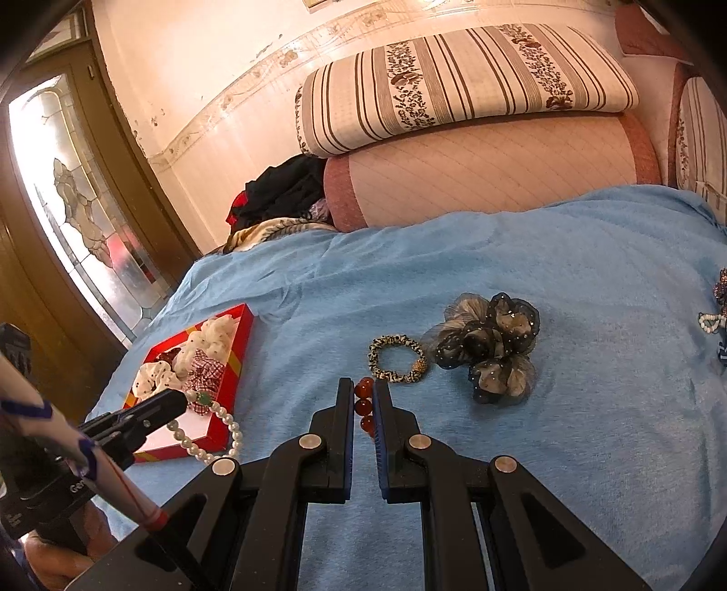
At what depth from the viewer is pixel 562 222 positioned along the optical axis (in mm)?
335

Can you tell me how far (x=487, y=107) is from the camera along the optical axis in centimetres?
34.0

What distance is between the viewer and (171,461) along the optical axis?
10.25 inches

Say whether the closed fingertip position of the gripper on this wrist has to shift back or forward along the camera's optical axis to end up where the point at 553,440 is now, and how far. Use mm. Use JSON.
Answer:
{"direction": "forward", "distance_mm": 25}

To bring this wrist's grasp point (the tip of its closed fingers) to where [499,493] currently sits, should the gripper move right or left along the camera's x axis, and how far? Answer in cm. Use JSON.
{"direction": "right", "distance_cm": 3.5}

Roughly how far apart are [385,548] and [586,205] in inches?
21.80

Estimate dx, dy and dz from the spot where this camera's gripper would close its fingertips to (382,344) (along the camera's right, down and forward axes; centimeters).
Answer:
(2.4, -0.4, 16.5)

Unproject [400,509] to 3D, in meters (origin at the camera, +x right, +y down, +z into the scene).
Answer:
(0.030, 0.140, 0.163)

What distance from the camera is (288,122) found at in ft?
2.42

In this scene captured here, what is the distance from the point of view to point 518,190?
427 mm

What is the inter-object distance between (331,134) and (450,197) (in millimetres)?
267

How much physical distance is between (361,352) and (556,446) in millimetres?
216

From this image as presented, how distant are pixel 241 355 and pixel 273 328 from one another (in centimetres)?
6.3

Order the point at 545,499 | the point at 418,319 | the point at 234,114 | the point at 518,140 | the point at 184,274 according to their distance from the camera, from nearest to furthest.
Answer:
the point at 545,499 → the point at 418,319 → the point at 518,140 → the point at 234,114 → the point at 184,274

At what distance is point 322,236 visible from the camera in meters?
0.61

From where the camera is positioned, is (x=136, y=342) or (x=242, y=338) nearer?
(x=242, y=338)

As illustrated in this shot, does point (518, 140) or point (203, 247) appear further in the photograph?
point (203, 247)

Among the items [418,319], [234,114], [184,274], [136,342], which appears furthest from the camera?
[184,274]

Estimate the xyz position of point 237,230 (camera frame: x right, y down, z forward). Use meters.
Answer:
(-0.388, -0.269, 0.807)

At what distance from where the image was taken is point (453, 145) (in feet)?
1.44

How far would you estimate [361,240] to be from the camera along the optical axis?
0.53 meters

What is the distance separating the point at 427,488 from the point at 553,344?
8.73 inches

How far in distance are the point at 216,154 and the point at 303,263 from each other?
2.585 feet

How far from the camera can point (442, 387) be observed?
233 mm

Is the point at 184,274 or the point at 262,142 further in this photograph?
the point at 184,274

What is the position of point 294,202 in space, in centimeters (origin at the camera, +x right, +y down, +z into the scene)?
(-17.6, -30.6, 70.3)

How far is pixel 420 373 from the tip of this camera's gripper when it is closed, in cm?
13.9
